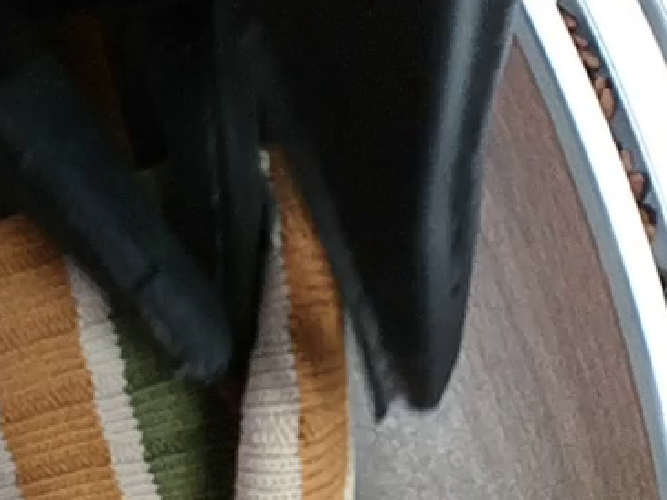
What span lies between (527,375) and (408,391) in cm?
5.5

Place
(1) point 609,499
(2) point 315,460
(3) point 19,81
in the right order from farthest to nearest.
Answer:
(1) point 609,499 → (2) point 315,460 → (3) point 19,81

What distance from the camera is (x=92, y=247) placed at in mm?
72

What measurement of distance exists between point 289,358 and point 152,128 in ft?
0.143

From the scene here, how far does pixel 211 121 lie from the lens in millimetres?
92

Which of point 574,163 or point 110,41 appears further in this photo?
point 574,163

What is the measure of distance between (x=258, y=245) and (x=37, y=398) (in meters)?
0.045

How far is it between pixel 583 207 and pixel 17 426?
0.398ft

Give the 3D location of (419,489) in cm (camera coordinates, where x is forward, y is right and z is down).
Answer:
(11.2, 1.7, 4.6)

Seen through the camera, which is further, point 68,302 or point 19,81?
point 68,302

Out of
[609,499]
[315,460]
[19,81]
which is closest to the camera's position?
[19,81]

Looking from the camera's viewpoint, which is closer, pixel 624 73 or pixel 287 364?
pixel 287 364

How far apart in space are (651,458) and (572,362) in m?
0.036

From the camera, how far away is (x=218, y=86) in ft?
0.304

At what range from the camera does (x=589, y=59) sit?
135 mm

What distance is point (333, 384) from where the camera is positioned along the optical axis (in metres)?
0.093

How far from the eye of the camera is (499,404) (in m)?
0.118

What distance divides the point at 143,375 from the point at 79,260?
3.1cm

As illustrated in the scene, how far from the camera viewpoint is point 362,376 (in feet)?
0.362

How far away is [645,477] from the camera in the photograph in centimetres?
12.8

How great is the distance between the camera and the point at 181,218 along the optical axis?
0.310 feet

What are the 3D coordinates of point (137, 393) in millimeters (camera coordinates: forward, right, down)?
(97, -32, 24)

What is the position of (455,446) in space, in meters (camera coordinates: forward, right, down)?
(0.115, 0.024, 0.038)
